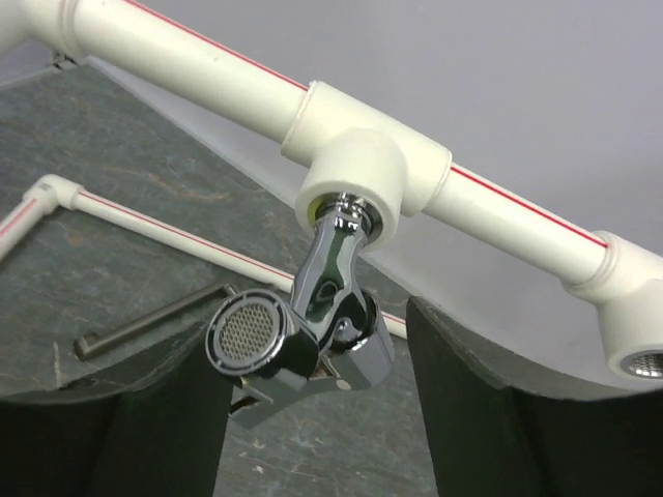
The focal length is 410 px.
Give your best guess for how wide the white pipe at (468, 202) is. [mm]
It measures about 23 mm.
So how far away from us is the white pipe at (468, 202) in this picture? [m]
About 0.168 m.
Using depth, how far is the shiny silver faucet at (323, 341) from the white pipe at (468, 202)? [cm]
About 9.0 cm apart.
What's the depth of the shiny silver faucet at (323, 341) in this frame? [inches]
4.8 in from the camera.
